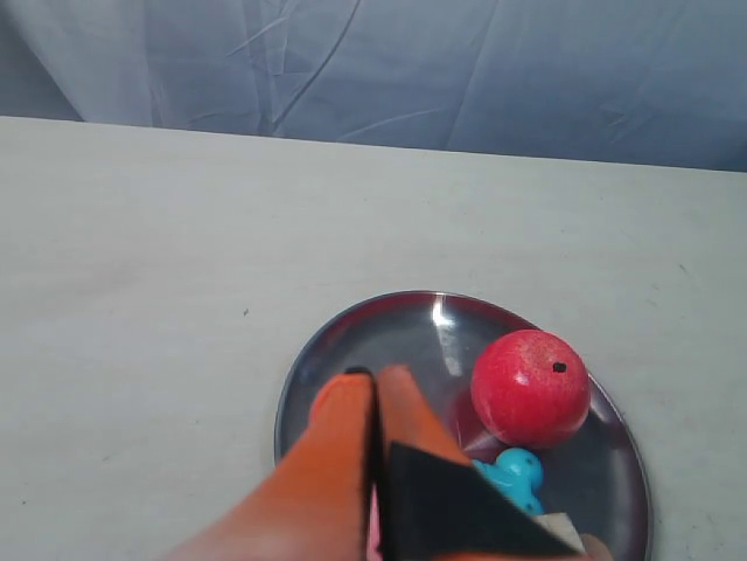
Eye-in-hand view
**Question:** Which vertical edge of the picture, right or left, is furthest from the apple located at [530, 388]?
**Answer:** left

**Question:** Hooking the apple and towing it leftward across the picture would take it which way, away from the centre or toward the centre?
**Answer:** toward the centre

